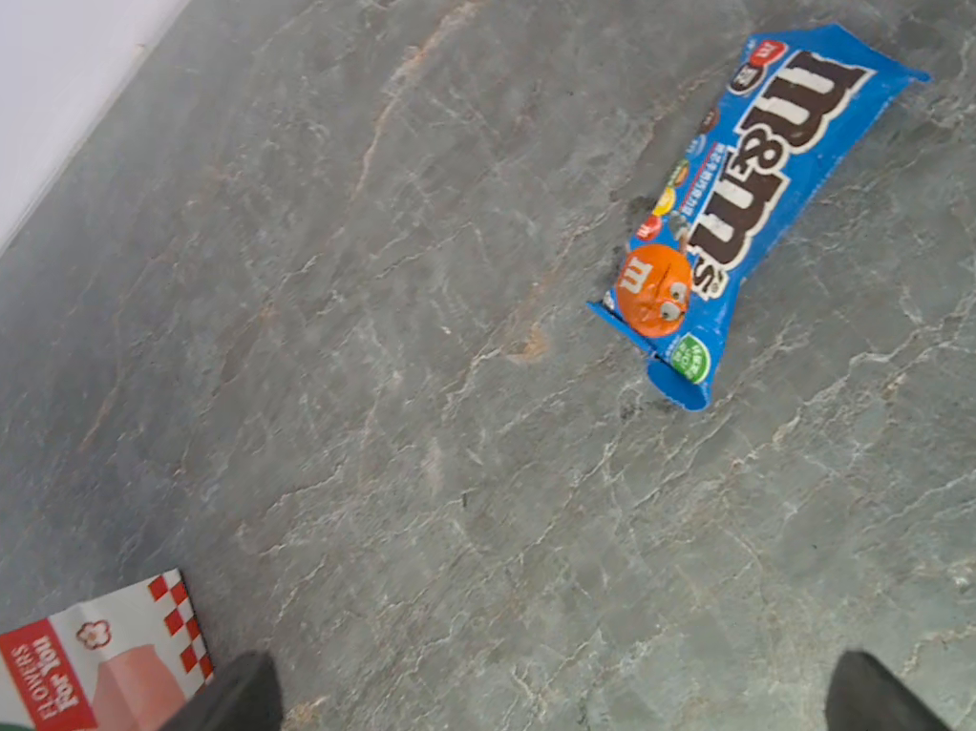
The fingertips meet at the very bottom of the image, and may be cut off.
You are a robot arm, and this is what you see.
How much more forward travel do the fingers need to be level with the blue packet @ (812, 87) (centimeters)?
Approximately 14.8 centimeters.
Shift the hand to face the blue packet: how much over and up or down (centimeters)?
That's 8.4 centimeters to the right and 5.9 centimeters up.
